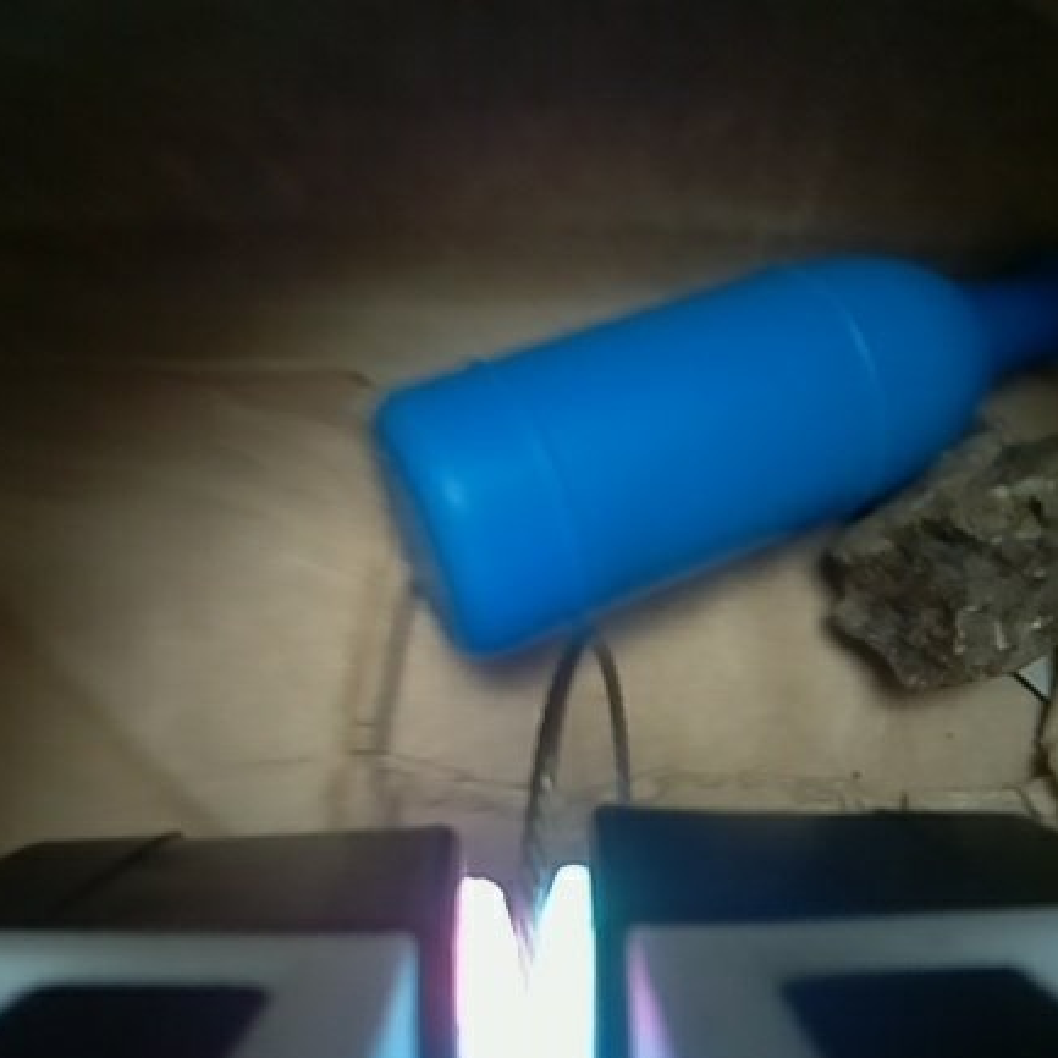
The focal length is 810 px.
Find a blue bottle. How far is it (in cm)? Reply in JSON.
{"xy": [717, 441], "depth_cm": 9.0}
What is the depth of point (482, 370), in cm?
9.0
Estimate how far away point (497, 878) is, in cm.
10.7
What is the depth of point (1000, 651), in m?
0.099
